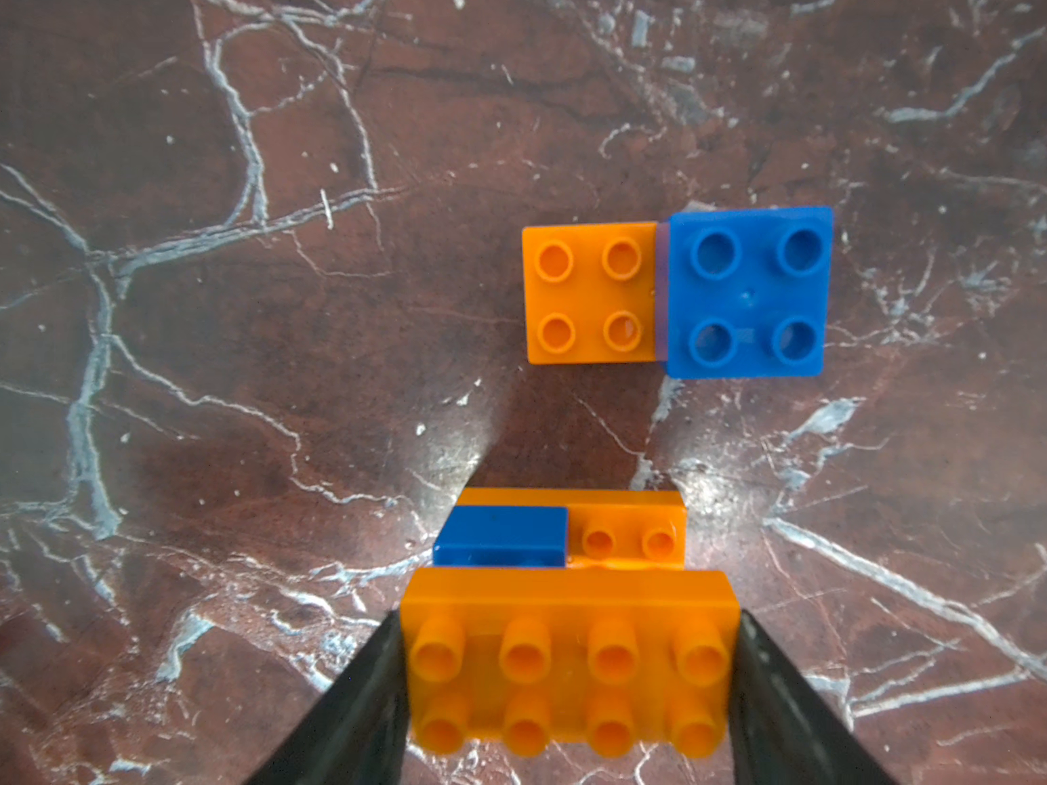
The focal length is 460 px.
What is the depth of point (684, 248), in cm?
9.1
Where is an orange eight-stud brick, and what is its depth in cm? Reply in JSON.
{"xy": [567, 674], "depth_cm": 8.6}
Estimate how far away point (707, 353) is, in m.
0.09
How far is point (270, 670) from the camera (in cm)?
15.1
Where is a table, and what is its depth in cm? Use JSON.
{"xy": [208, 326], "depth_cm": 12.9}
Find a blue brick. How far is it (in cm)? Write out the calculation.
Position in the image: (499, 536)
Opposite edges: (438, 536), (567, 537)
Span in pixels = √((567 − 438)² + (537 − 536)²) = 129 px
Actual span ≈ 3.1 cm
Distance from the camera = focal length × actual span ÷ span in pixels = 460 × 3.1 ÷ 129 = 11.1 cm
